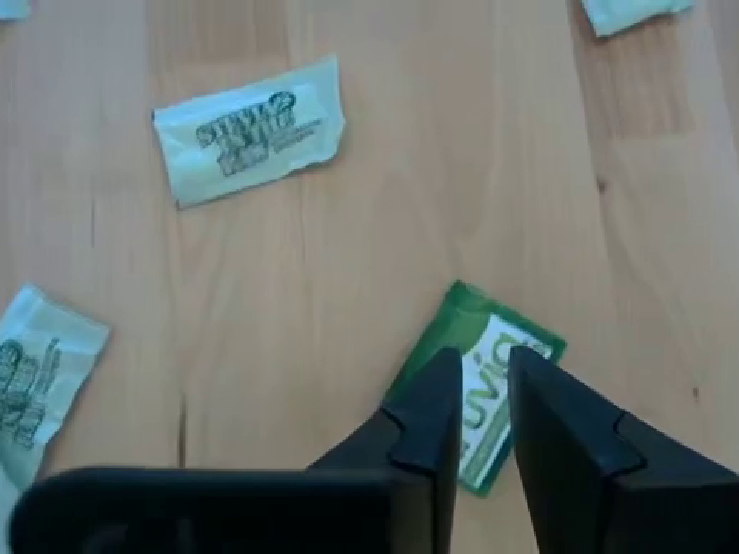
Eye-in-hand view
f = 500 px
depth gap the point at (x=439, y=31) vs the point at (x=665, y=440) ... 4in.
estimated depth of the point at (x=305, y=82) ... 7in.
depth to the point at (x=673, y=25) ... 6in.
